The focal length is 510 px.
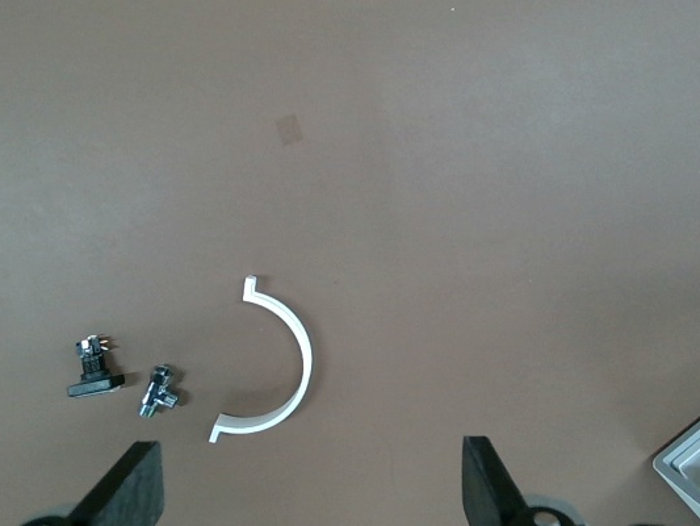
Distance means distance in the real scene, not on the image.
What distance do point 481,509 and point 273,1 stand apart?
539mm

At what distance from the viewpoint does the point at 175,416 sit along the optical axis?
0.589 m

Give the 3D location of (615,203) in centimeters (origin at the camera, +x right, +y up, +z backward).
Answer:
(29.0, 6.5, -55.5)

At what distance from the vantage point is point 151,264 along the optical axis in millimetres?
568

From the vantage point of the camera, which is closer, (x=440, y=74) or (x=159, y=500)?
(x=159, y=500)

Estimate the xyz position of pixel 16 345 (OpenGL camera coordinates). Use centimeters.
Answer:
(-38.4, -9.5, -58.0)

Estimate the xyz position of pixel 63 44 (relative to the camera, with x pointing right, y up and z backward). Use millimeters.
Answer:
(-309, 236, -540)

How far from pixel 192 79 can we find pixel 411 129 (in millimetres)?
242

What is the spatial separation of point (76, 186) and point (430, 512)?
55.0 cm

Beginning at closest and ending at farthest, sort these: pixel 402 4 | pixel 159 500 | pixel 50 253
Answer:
1. pixel 159 500
2. pixel 402 4
3. pixel 50 253

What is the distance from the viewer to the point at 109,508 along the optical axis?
118 mm

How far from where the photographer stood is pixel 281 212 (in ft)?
1.835

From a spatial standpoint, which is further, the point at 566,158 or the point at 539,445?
the point at 539,445

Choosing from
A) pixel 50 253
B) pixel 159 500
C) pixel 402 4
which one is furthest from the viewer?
pixel 50 253

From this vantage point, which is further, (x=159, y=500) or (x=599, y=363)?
(x=599, y=363)

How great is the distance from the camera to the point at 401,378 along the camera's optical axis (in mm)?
581

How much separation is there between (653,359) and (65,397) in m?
0.677

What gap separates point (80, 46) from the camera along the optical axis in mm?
540

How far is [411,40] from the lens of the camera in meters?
0.536

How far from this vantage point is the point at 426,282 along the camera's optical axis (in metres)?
0.567

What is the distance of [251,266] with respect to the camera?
0.567m

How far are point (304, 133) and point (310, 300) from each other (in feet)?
0.601

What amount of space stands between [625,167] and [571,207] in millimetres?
71
